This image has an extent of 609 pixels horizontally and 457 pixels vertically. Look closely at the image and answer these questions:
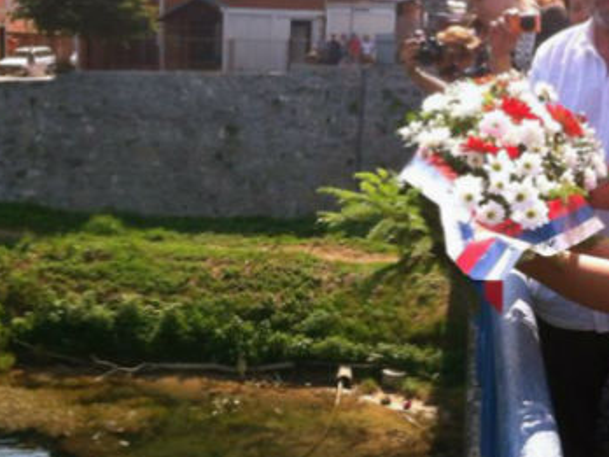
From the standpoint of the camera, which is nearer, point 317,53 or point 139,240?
point 139,240

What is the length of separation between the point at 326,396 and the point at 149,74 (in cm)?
780

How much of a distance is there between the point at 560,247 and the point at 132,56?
1326 inches

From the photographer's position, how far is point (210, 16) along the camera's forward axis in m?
35.5

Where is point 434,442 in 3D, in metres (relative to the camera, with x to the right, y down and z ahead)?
(1.09, 1.79, 11.68)

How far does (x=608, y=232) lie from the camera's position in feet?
11.1

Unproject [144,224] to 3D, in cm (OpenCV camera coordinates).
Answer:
(-212, -5, 1847)

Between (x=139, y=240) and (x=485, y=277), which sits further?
(x=139, y=240)

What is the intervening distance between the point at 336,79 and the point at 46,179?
430cm

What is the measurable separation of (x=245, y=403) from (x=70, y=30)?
68.8 ft

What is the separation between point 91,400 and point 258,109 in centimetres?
743

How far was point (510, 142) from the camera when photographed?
2764mm

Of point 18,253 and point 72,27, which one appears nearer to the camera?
point 18,253

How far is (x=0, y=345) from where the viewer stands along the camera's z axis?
47.7 feet

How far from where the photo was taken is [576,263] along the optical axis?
8.29ft

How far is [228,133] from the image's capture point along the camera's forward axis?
64.3 feet

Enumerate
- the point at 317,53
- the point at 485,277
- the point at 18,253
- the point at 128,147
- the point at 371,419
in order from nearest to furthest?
the point at 485,277
the point at 371,419
the point at 18,253
the point at 128,147
the point at 317,53

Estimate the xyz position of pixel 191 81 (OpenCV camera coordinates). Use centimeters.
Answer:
(-158, -206, 1968)

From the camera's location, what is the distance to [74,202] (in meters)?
19.4

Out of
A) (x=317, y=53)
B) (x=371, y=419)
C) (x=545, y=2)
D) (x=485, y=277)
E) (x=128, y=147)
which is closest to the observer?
(x=485, y=277)

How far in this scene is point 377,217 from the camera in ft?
15.6

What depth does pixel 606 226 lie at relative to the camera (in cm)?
337

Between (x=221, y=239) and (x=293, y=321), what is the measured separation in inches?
133
